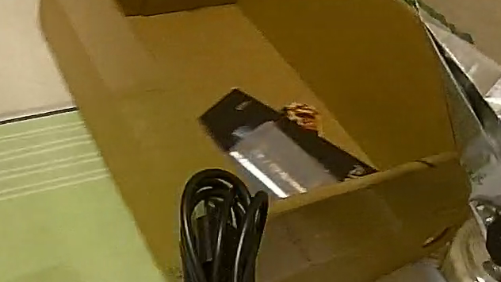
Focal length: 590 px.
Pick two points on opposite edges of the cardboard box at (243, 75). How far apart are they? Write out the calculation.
Real size ~ 24.6 cm
Endpoints: (97, 143), (401, 3)
Size in pixels = sqrt((401 - 97)**2 + (143 - 3)**2) = 335 px
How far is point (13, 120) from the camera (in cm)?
42.6
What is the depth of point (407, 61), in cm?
42.3
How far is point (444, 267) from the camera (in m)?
0.660
